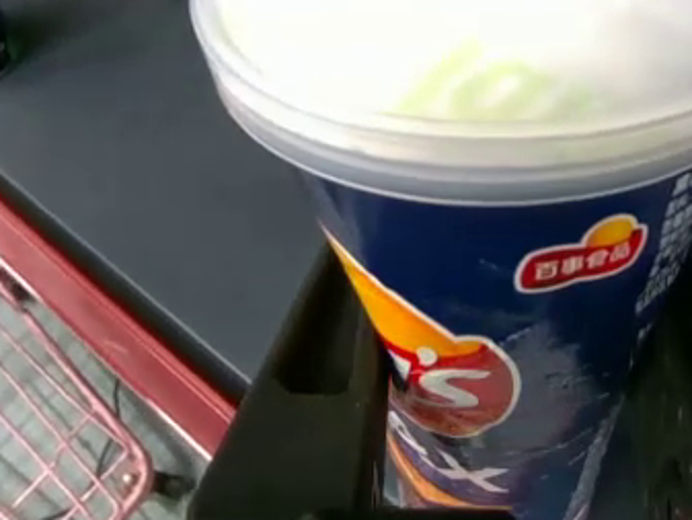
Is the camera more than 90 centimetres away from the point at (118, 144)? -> no
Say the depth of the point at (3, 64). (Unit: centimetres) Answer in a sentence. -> From where the picture was taken, the point at (3, 64) is about 40.0 centimetres away.
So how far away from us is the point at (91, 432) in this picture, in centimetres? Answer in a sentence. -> The camera is separated from the point at (91, 432) by 126.6 centimetres.
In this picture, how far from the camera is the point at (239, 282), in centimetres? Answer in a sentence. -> The camera is separated from the point at (239, 282) by 30.5 centimetres.
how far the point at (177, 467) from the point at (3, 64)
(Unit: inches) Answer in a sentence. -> The Euclidean distance from the point at (177, 467) to the point at (3, 64) measures 36.9 inches.
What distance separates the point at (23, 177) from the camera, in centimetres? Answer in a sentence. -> In camera coordinates, the point at (23, 177) has a depth of 35.8 centimetres.
